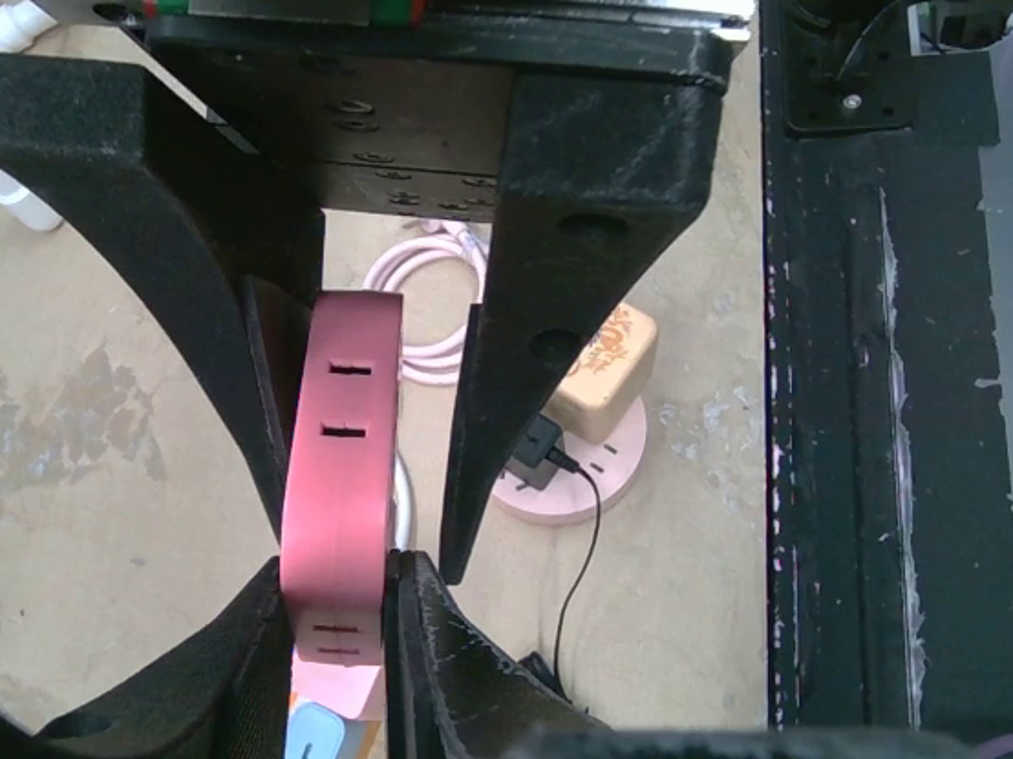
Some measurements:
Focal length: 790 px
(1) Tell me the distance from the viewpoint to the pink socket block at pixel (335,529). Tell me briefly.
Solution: 12.4 cm or so.
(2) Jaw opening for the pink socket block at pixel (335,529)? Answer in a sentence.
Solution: That'd be about 1.7 cm.
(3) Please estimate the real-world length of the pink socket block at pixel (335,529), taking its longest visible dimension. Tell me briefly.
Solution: Maybe 6.8 cm.
